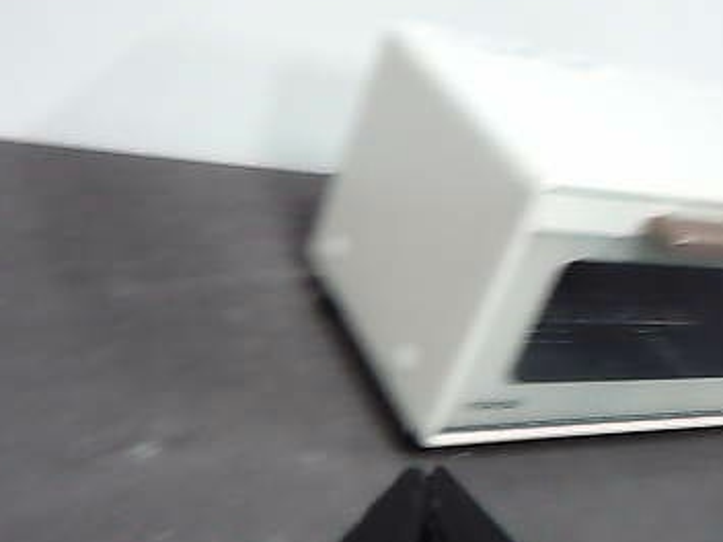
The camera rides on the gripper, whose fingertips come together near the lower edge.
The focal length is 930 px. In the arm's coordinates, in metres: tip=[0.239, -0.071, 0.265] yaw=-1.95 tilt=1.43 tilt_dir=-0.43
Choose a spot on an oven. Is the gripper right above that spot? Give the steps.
Oven: pixel (613, 257)
Spot straight below the gripper: below the image
Offset right in the image ≈ 0.136 m
Offset up in the image ≈ 0.357 m
Image right, in the arm's axes = (cos(yaw), sin(yaw)) = (cos(-1.95), sin(-1.95)) = (-0.370, -0.929)
Image up, in the arm's axes = (-sin(yaw), cos(yaw)) = (0.929, -0.370)
Move = offset right × image right + offset up × image up = 0.136 × (-0.370, -0.929) + 0.357 × (0.929, -0.370) = (0.281, -0.258) m
Goal = tip + move = (0.239, -0.071) + (0.281, -0.258) = (0.520, -0.329) m
Distance to move = √(0.281² + (-0.258)²) = 0.381 m
Lined up (within 0.02 m)? 0.381 ≥ 0.02, so no
